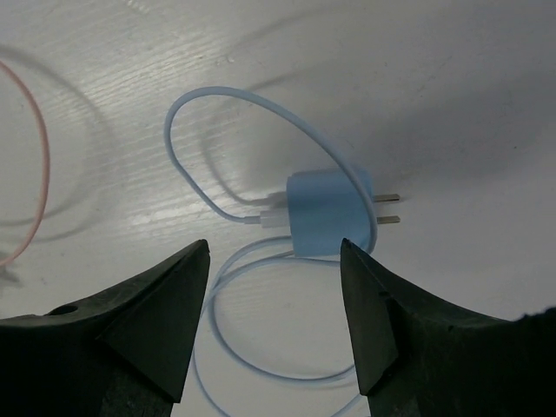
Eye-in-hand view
Prompt: Estimate depth: the spot at <231, 341>. Round it. Tell me briefly.
Response: The depth of the spot at <231, 341> is 10 inches.

Prompt: 20 inches — is the spot at <257, 310> closer than that to the camera? (yes/no)
Response: Yes.

Prompt: Which is the more distant of the spot at <129, 176> and the spot at <436, 321>? Answer in a sentence.
Response: Comparing the spot at <436, 321> and the spot at <129, 176>, the more distant object is the spot at <129, 176>.

